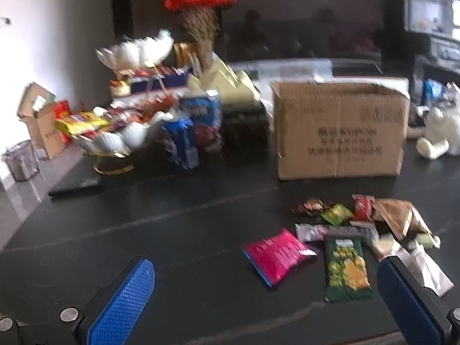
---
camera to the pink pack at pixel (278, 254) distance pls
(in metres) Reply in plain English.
From the lens, the pink pack at pixel (278, 254) is about 0.308 m away.
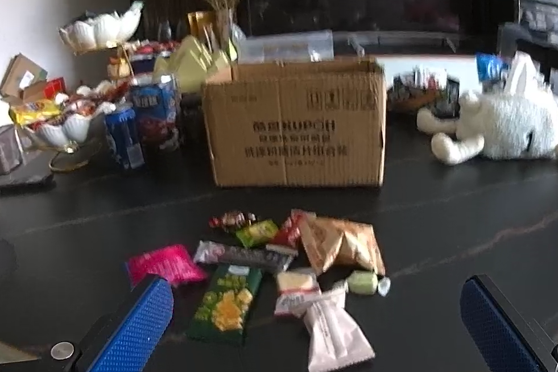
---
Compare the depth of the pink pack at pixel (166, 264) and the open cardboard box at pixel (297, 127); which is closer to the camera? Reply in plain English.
Between the open cardboard box at pixel (297, 127) and the pink pack at pixel (166, 264), the nearer to the camera turns out to be the pink pack.
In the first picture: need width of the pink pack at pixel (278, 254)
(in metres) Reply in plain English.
Side to side, the width of the pink pack at pixel (278, 254) is about 0.063 m.
